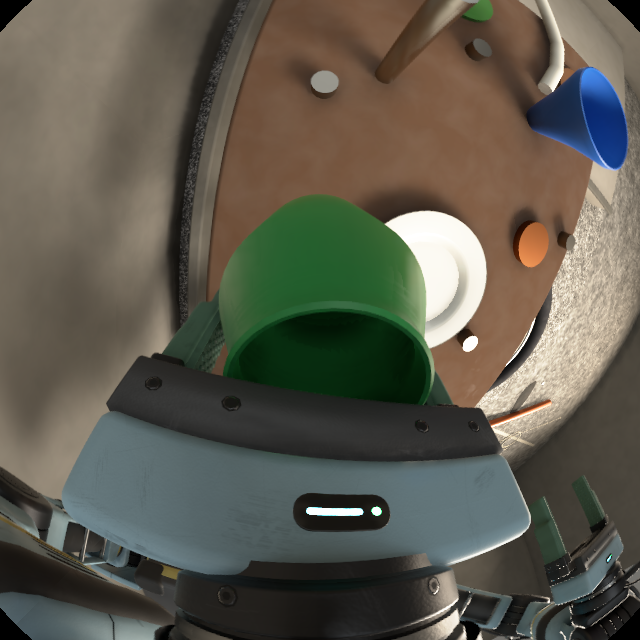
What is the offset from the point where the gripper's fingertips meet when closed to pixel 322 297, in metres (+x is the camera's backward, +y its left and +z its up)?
(0.097, -0.005, 0.000)

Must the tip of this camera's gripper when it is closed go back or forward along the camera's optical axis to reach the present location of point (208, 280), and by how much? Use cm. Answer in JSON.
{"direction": "forward", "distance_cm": 16.4}

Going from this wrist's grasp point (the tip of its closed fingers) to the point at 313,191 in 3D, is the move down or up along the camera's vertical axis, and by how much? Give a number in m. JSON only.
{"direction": "up", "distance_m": 0.139}

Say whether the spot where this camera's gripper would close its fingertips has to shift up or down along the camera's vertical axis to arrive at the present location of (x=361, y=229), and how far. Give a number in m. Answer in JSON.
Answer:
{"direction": "up", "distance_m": 0.025}

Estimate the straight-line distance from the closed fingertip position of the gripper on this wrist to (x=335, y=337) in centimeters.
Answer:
2.7

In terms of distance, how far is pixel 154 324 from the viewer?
3.089ft

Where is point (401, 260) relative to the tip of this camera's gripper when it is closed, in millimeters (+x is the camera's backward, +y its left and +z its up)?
(71, -31, 15)

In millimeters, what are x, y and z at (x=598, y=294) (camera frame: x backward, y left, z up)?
(-1206, -2237, 205)

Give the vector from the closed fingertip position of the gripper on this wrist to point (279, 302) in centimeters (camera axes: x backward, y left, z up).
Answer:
(9.3, 0.5, -0.1)

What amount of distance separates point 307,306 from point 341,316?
0.135 meters

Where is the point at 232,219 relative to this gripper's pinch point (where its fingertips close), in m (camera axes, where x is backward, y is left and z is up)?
(-0.125, 0.098, 0.113)

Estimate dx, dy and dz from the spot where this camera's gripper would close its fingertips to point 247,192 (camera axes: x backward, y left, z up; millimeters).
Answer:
(-109, 78, 140)

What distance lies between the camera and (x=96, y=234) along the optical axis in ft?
1.539

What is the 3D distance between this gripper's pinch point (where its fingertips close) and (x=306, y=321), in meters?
0.034

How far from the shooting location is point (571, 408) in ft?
6.631

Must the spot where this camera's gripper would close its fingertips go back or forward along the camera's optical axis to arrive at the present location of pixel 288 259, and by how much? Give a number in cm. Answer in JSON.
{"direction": "back", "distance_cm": 8.2}

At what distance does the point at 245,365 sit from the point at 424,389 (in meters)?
0.072

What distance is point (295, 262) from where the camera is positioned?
69mm

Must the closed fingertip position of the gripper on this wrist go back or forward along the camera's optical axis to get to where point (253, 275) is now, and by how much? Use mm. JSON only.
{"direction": "back", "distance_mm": 78}

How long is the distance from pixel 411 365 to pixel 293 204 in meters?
0.089
